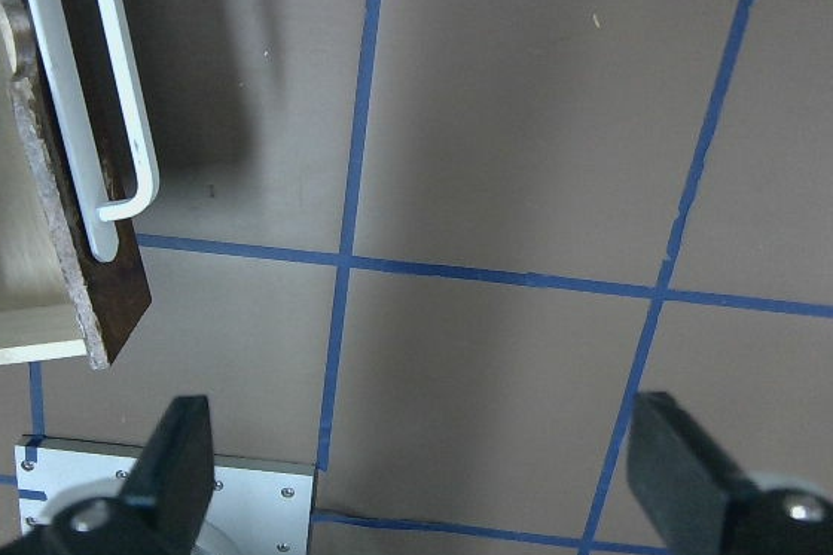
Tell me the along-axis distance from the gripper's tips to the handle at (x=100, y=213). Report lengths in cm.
17.4
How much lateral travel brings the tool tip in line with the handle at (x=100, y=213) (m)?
left 0.143
